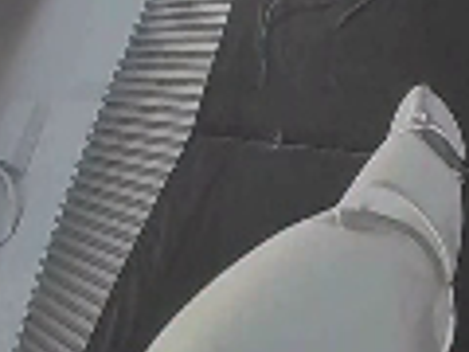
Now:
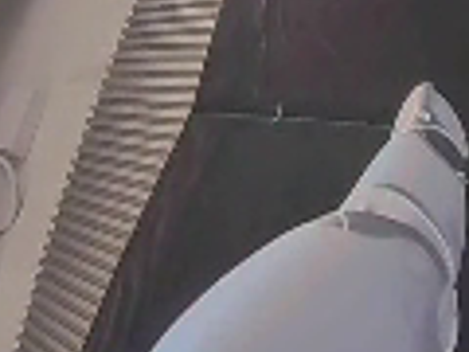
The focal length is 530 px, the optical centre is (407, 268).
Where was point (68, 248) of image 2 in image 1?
[65, 263]
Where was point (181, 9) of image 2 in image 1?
[184, 31]
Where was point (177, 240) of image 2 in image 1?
[175, 261]
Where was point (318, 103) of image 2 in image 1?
[317, 131]
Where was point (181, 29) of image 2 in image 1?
[183, 51]
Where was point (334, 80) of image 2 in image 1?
[333, 109]
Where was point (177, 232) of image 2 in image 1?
[176, 253]
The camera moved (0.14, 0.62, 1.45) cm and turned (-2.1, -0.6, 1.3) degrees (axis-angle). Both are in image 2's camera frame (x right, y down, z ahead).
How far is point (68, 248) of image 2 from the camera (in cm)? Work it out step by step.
Same point in image 1: (65, 263)
Lens distortion: too large to triangulate
Depth ~ 126.2 cm
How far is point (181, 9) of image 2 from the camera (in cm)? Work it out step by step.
Same point in image 1: (184, 31)
Lens distortion: too large to triangulate
Depth ~ 132.1 cm
